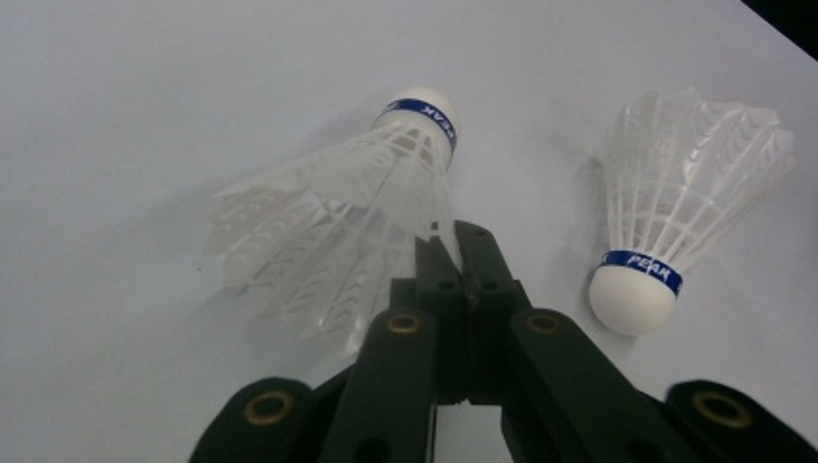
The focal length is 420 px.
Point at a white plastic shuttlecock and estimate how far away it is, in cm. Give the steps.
Position in the image: (697, 159)
Endpoints: (594, 275), (736, 102)
Apparent size = sqrt((736 - 594)^2 + (275 - 102)^2) = 224 px
Actual size ≈ 7.1 cm
Depth = focal length * actual size / apparent size = 420 * 7.1 / 224 = 13.3 cm
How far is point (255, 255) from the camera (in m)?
0.094
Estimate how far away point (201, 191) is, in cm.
12.1
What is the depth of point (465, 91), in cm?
17.8
